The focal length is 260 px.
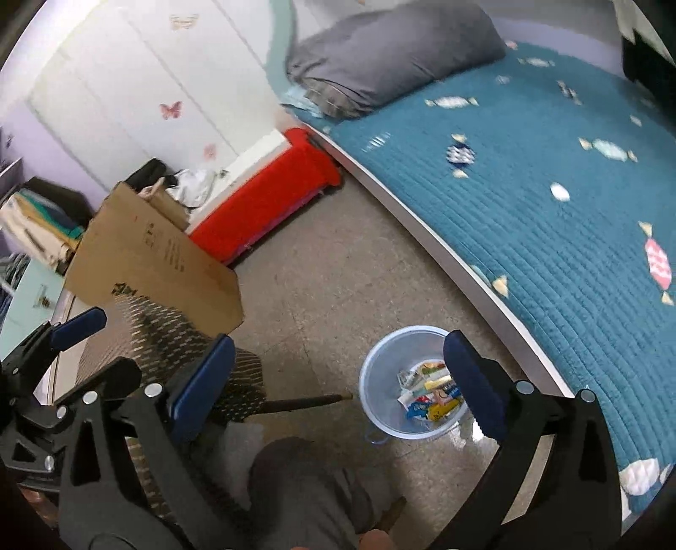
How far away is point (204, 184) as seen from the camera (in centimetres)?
120.0

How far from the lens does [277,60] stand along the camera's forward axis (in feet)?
3.426

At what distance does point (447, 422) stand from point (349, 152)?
2.516ft

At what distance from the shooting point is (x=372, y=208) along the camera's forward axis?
3.859ft

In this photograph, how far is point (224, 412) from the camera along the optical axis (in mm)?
335

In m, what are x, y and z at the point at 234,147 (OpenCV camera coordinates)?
(-0.605, -0.652, 1.311)

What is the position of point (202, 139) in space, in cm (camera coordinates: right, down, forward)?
(-77.0, -67.8, 119.9)

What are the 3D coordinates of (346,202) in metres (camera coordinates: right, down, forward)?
(0.035, -0.291, 1.284)

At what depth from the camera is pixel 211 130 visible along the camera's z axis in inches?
46.70

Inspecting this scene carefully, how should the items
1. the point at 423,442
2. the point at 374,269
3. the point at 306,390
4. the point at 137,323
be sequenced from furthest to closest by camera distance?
1. the point at 374,269
2. the point at 306,390
3. the point at 423,442
4. the point at 137,323

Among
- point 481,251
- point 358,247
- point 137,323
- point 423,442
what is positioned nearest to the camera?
point 137,323

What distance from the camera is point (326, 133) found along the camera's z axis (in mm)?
914

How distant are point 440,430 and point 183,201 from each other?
1.415 meters

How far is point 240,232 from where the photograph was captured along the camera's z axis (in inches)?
50.13

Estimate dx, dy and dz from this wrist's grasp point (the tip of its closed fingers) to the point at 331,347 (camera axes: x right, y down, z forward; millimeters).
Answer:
(-32, 275, 780)

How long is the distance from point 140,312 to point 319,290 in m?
0.835

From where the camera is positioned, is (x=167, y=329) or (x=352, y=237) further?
(x=352, y=237)

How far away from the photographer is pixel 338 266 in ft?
3.578

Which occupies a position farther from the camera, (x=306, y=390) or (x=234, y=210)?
(x=234, y=210)

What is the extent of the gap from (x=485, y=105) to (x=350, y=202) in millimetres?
807

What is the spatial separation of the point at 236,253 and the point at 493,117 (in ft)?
4.310

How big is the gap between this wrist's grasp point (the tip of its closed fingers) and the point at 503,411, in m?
0.087

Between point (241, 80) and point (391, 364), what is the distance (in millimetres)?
1454

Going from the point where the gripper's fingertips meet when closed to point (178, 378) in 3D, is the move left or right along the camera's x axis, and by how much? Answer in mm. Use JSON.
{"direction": "left", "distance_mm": 56}

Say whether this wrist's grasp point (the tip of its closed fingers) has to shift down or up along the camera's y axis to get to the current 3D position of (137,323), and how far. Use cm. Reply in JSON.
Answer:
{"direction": "down", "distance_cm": 4.0}

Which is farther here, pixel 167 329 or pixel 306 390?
pixel 306 390

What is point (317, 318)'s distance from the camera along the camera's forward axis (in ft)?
3.293
